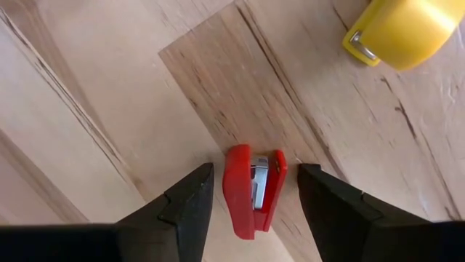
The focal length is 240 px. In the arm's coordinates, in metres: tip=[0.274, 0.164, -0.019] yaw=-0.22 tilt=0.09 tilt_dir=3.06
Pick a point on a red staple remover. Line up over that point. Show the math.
Red staple remover: at (254, 177)
Spot straight below the gripper: (258, 172)
Offset right in the picture ≈ -0.003 m
Offset up in the picture ≈ 0.002 m
Picture right, in the arm's axes = (cos(yaw), sin(yaw)) = (cos(-0.22), sin(-0.22)) = (0.976, -0.218)
Picture up, in the arm's axes = (-sin(yaw), cos(yaw)) = (0.218, 0.976)
Move = offset right · picture right + offset up · picture up = -0.003 · (0.976, -0.218) + 0.002 · (0.218, 0.976) = (-0.002, 0.003) m
Goal = tip + move = (0.274, 0.164) + (-0.002, 0.003) = (0.272, 0.167) m
Distance to move = √((-0.002)² + 0.003²) = 0.004 m
Lined up before moving (within 0.02 m)? 0.004 < 0.02, so yes
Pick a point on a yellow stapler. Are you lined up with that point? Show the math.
Yellow stapler: at (402, 29)
Spot straight below the gripper: (258, 172)
Offset right in the picture ≈ 0.038 m
Offset up in the picture ≈ 0.060 m
Picture right, in the arm's axes = (cos(yaw), sin(yaw)) = (cos(-0.22), sin(-0.22)) = (0.976, -0.218)
Picture up, in the arm's axes = (-sin(yaw), cos(yaw)) = (0.218, 0.976)
Move = offset right · picture right + offset up · picture up = 0.038 · (0.976, -0.218) + 0.060 · (0.218, 0.976) = (0.050, 0.050) m
Goal = tip + move = (0.274, 0.164) + (0.050, 0.050) = (0.324, 0.214) m
Distance to move = √(0.050² + 0.050²) = 0.071 m
Lined up (within 0.02 m)? 0.071 ≥ 0.02, so no
